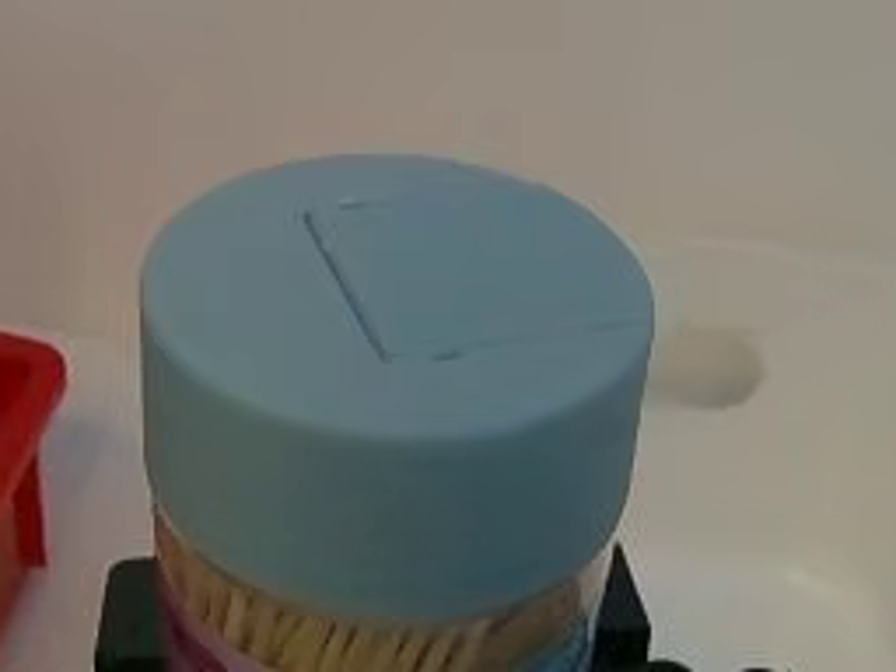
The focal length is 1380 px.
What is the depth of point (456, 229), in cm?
12.4
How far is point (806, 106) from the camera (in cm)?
42.4
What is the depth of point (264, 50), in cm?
45.4
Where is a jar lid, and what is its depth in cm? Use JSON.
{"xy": [397, 344], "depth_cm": 10.8}
